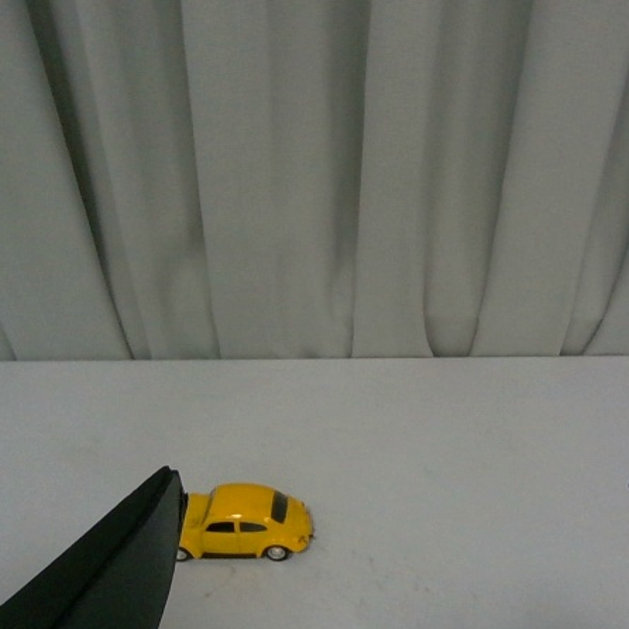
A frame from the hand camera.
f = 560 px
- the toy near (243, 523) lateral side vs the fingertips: left
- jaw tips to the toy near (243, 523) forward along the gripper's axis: 19.3cm
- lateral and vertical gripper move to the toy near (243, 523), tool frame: left: 7.4cm; down: 22.7cm
